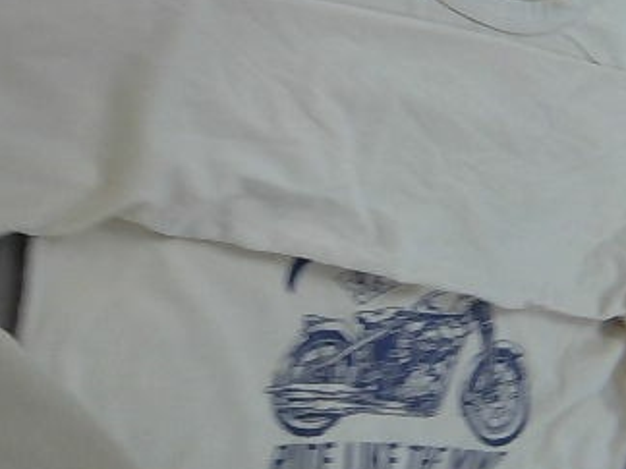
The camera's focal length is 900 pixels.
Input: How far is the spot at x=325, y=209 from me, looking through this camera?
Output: approximately 0.407 metres
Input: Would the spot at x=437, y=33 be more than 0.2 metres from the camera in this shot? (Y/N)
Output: Y
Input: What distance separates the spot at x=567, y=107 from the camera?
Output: approximately 0.515 metres
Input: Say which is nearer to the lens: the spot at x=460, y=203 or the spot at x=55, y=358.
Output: the spot at x=55, y=358
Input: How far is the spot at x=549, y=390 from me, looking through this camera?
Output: approximately 0.533 metres
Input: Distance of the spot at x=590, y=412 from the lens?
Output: approximately 0.561 metres
